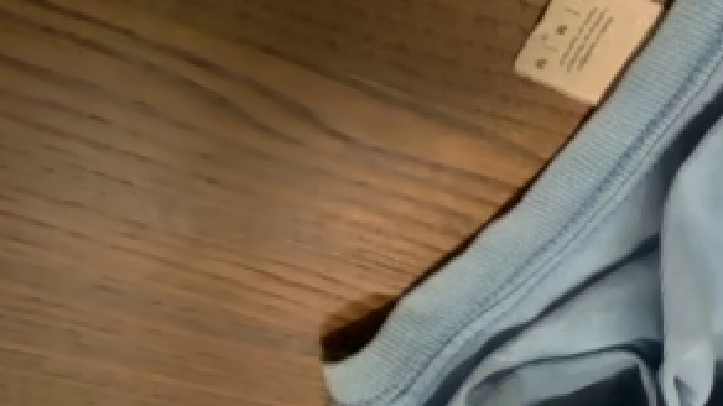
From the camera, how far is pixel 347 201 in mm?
191

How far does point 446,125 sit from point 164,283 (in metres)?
0.079

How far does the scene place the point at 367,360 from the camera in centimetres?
20.7

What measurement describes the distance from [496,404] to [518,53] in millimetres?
97

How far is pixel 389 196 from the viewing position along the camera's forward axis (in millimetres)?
191

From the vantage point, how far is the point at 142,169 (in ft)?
0.608

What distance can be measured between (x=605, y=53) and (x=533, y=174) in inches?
1.33

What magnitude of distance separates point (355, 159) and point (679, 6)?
79 millimetres

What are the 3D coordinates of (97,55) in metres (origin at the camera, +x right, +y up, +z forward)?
(-0.052, 0.030, 0.170)

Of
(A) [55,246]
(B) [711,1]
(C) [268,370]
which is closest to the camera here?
(B) [711,1]

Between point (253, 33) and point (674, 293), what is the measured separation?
11.1 centimetres

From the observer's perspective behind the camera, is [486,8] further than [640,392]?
No

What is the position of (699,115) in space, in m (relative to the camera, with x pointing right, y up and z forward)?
(0.077, 0.020, 0.175)

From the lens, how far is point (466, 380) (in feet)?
0.692

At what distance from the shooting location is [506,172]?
0.613ft

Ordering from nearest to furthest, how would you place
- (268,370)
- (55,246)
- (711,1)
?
(711,1)
(55,246)
(268,370)

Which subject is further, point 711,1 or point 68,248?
point 68,248

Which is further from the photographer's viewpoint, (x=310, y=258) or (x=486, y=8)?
(x=310, y=258)

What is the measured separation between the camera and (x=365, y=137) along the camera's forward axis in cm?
18.2

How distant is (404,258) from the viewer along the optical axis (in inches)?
7.92

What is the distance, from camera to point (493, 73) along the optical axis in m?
0.173

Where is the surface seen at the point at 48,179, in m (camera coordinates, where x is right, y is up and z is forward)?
(-0.067, 0.005, 0.186)

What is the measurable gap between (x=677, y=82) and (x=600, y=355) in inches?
3.12
